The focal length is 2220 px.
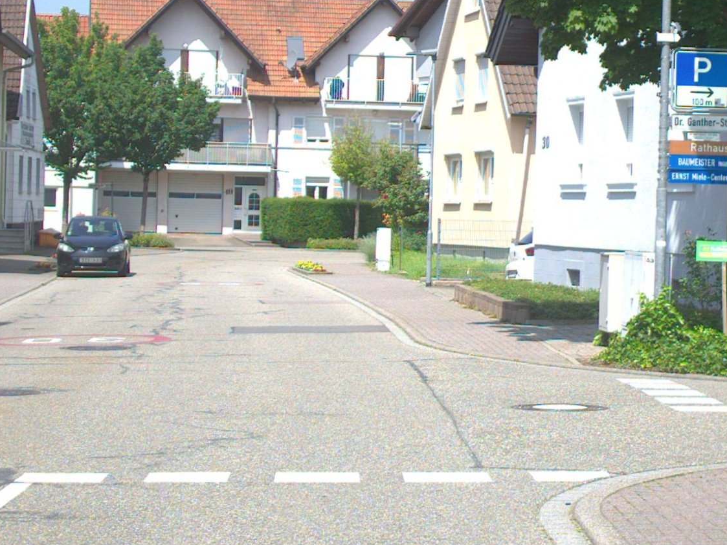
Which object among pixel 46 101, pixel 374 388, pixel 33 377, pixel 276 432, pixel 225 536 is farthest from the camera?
pixel 46 101

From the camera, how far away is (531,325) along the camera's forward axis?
29.3 m

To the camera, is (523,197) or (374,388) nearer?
(374,388)

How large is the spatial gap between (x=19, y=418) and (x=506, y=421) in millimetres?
3649

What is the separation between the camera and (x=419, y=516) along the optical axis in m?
11.3

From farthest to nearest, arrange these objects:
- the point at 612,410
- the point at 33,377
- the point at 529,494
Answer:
the point at 33,377 > the point at 612,410 > the point at 529,494

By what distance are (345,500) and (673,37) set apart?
14747 millimetres

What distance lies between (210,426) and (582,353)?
29.7 feet

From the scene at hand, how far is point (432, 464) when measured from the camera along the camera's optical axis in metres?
13.7

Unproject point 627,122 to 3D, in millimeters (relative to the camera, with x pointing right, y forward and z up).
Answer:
(4207, 35272, 2382)

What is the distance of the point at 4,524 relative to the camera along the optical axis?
10864mm

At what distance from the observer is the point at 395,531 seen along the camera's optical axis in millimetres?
10717

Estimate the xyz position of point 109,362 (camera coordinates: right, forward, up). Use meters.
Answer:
(-2.61, 22.80, -0.91)

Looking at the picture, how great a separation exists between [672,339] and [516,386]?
3788 mm

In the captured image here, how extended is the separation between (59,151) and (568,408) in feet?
205

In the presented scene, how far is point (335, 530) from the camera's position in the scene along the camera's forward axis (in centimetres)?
1077

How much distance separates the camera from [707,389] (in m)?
19.7

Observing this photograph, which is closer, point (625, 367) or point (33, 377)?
point (33, 377)

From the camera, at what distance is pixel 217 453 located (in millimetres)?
14217

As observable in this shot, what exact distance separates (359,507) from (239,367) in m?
10.4

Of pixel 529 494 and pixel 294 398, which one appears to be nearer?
pixel 529 494

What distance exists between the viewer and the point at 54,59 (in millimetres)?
71826

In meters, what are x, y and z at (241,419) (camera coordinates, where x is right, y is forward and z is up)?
(-0.91, 16.58, -1.09)
